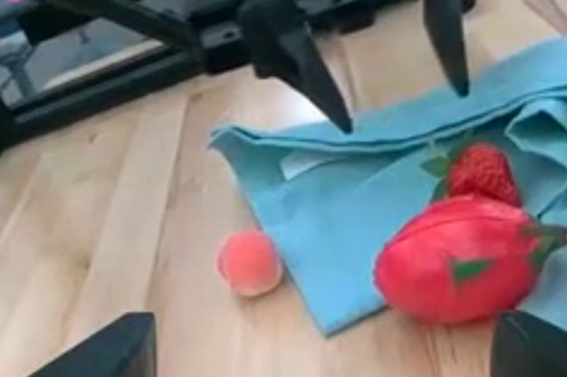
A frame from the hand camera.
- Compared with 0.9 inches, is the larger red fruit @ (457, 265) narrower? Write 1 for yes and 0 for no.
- 0
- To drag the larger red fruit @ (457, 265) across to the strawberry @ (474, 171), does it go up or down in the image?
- Up
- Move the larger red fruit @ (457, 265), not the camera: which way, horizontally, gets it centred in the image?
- Left
